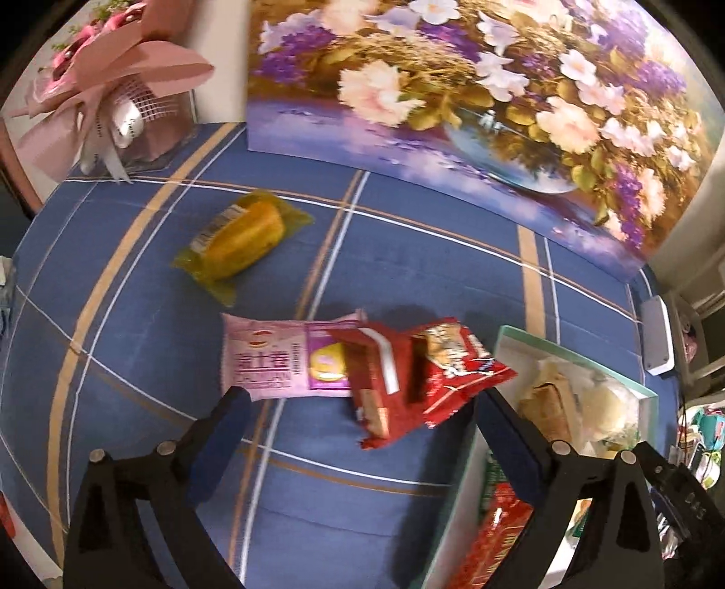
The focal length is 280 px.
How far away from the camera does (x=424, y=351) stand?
17.0 cm

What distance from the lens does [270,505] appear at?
151 mm

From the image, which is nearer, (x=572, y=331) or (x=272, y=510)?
(x=272, y=510)

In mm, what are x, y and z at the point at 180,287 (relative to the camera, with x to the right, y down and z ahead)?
(-161, -21, 210)

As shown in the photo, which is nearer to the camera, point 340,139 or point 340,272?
point 340,272

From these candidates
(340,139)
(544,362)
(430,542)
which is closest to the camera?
(430,542)

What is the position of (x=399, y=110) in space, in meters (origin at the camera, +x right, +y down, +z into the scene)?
(0.039, -0.204, 0.227)

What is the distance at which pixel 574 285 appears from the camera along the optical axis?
0.267 m

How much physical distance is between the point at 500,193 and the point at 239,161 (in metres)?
0.317

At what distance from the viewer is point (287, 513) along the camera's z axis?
15.1 centimetres

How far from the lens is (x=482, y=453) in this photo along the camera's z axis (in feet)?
0.587

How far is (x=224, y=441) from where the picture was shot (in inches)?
3.11

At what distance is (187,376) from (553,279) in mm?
376

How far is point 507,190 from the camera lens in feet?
0.870

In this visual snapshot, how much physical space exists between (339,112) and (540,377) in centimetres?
31.7

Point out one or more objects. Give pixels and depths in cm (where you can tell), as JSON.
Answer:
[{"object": "blue plaid tablecloth", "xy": [135, 317], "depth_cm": 19.2}, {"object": "pink ribbon-wrapped gift box", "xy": [126, 91]}, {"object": "pink rectangular wafer packet", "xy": [271, 358], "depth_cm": 16.2}, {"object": "yellow-wrapped cake slice", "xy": [239, 239], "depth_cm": 19.4}]

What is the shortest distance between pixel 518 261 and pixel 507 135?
0.453 ft

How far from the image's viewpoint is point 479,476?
0.171 metres
